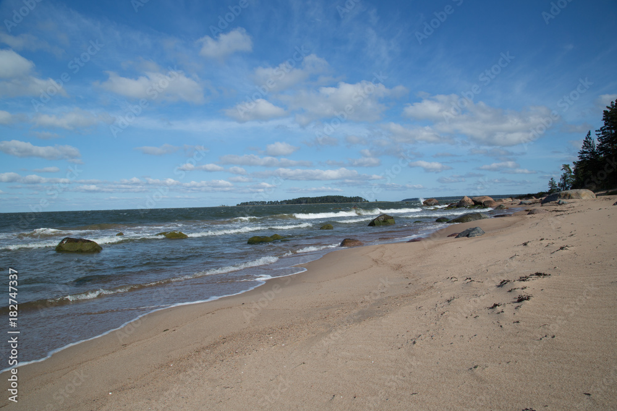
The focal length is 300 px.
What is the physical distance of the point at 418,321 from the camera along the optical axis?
4.00m

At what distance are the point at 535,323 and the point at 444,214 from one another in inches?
1601

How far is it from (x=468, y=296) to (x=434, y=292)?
77 cm

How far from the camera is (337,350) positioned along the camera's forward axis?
352cm

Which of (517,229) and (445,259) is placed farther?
(517,229)

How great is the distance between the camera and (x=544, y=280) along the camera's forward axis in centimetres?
462

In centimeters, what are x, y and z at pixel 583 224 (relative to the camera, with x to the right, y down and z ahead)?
(862, 61, 953)

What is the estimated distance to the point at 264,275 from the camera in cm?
963

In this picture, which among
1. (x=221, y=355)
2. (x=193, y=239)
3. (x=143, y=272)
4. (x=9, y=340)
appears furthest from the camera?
(x=193, y=239)

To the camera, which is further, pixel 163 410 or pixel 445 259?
pixel 445 259

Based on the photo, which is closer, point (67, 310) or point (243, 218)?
point (67, 310)

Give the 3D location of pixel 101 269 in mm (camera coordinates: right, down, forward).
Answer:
(-7639, 2385, 11216)

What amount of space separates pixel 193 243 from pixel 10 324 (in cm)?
1227

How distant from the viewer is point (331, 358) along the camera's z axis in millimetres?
3370

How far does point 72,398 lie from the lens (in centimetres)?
333

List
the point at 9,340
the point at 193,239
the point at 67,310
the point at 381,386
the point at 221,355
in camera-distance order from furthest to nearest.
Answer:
the point at 193,239 → the point at 67,310 → the point at 9,340 → the point at 221,355 → the point at 381,386

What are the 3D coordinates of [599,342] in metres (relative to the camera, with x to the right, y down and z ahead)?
(2.68, 1.27, 2.80)

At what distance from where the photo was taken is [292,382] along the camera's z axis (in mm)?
3000

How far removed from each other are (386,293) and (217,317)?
3.17 meters

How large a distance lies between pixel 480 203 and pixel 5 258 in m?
60.8

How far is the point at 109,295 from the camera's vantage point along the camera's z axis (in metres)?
8.01

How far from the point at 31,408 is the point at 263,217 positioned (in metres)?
39.9

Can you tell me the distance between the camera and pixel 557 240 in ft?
25.2
